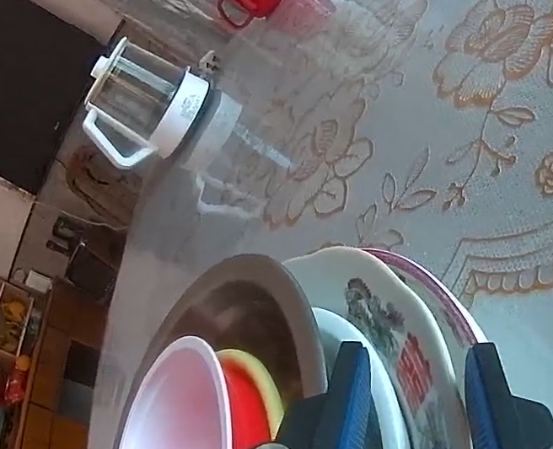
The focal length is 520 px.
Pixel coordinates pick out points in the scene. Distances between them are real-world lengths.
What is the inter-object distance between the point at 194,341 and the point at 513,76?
0.576 ft

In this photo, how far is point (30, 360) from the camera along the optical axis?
2.741 m

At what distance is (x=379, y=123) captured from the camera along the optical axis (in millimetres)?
296

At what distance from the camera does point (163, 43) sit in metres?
1.961

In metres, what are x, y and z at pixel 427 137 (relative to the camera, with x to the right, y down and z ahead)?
(0.074, -0.043, 0.247)

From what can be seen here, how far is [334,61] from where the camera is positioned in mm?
407

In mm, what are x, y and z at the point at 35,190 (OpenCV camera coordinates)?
(-1307, -170, 2567)

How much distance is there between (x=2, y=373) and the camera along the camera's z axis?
2.776 meters

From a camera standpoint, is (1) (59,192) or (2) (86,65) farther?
(1) (59,192)

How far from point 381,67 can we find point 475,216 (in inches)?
6.54

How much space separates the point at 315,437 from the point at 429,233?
14.3cm

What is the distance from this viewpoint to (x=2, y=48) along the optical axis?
6.582 ft

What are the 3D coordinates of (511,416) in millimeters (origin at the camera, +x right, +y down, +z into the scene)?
(40, 35, 81)

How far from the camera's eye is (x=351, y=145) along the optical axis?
314 millimetres

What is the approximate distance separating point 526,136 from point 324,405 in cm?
14.6

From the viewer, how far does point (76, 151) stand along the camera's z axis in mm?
2399

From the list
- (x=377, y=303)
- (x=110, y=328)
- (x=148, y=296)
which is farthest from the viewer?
(x=110, y=328)

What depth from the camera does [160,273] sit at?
0.566 meters

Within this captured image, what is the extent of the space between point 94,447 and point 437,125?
1.764ft

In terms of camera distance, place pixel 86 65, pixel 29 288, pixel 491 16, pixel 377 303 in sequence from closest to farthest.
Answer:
pixel 377 303, pixel 491 16, pixel 86 65, pixel 29 288

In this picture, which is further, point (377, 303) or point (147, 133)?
point (147, 133)

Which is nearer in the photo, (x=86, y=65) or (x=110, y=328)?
(x=110, y=328)

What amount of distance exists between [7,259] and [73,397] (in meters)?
0.929
